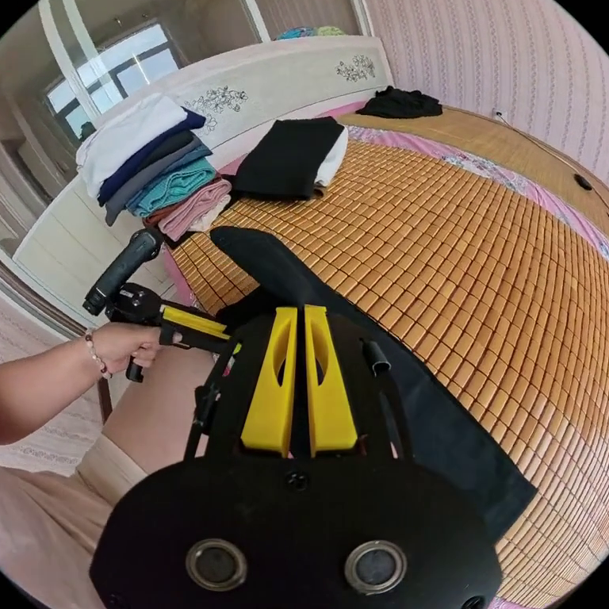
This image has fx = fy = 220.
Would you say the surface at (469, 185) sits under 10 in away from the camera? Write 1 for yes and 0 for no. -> 0
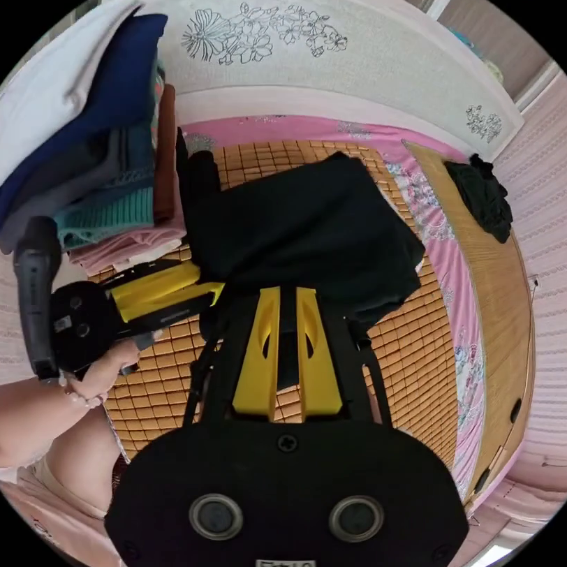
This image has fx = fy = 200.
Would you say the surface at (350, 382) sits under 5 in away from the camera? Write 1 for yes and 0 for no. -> 1
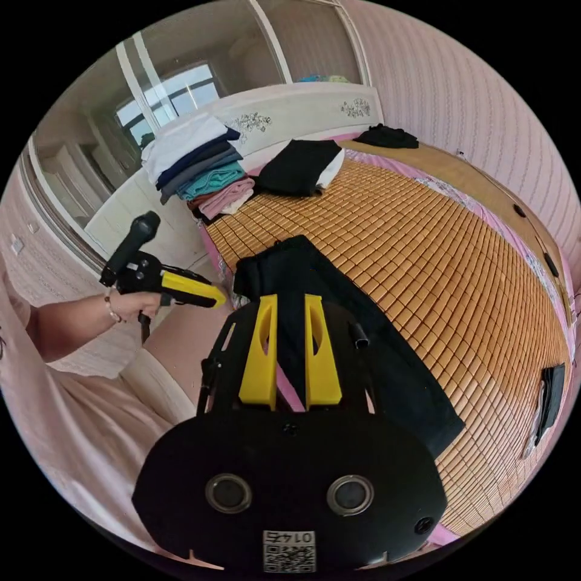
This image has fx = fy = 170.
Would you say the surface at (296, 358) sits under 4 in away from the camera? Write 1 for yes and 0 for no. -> 0
